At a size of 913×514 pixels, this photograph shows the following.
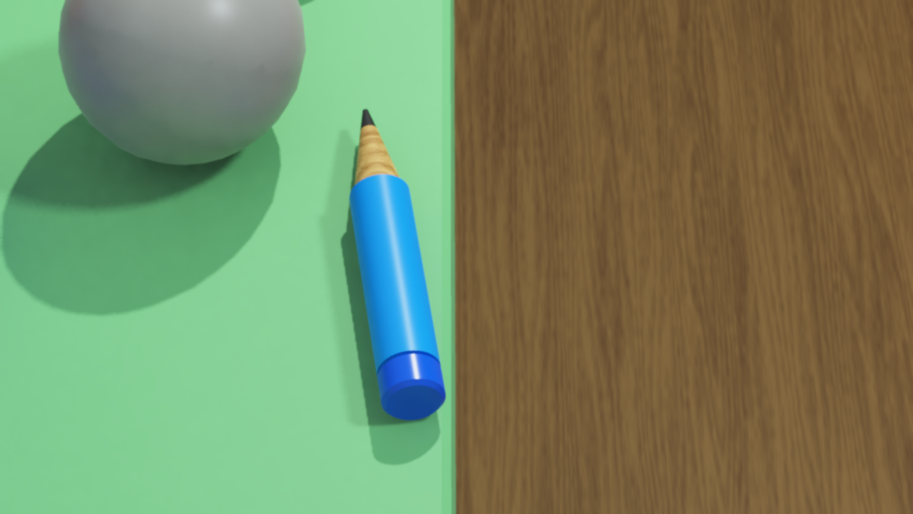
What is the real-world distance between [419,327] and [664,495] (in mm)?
760

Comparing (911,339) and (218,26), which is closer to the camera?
(218,26)

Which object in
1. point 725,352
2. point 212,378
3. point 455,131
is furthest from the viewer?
point 455,131

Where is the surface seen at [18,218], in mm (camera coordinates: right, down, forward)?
(-102, -9, 610)

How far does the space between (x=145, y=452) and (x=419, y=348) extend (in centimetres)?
6.3

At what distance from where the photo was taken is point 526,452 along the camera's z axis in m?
1.333

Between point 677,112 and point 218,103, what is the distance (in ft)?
3.017

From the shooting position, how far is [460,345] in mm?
1380

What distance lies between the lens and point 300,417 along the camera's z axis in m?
0.569

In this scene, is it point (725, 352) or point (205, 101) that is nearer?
point (205, 101)

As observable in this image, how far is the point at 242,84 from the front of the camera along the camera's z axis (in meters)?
0.585

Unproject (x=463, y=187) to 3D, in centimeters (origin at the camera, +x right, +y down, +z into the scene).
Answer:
(0.4, -3.9, 145.3)

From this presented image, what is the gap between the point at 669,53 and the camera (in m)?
1.516

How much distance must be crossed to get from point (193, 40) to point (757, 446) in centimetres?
79.4

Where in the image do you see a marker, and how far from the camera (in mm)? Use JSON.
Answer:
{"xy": [394, 283], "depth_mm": 574}

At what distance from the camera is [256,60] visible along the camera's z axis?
1.919ft

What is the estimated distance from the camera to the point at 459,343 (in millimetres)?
1381

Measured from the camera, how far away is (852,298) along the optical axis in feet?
4.563
